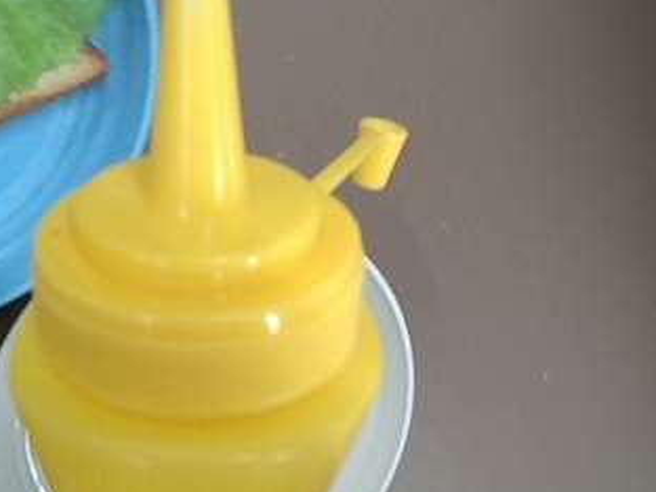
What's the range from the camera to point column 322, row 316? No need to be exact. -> About 8 centimeters
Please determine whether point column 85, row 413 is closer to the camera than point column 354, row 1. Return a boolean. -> True
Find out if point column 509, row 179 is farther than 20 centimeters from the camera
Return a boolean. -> True
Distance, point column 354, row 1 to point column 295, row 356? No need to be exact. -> About 31 centimeters
